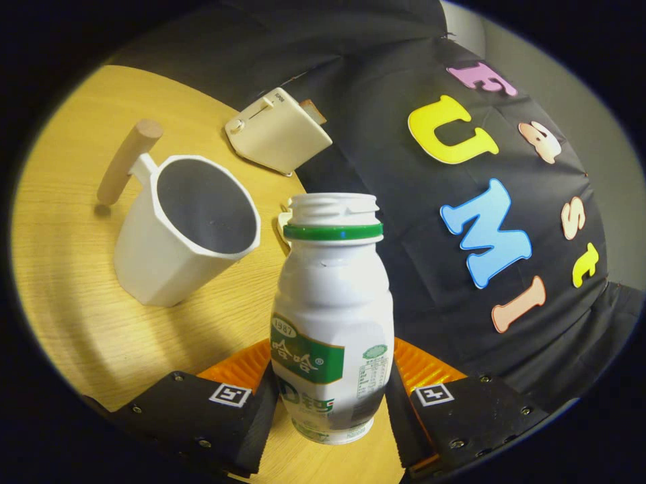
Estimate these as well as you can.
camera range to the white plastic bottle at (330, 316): 75 mm
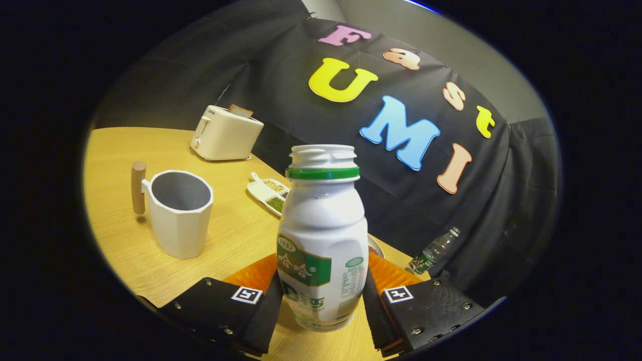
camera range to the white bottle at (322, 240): 75 mm
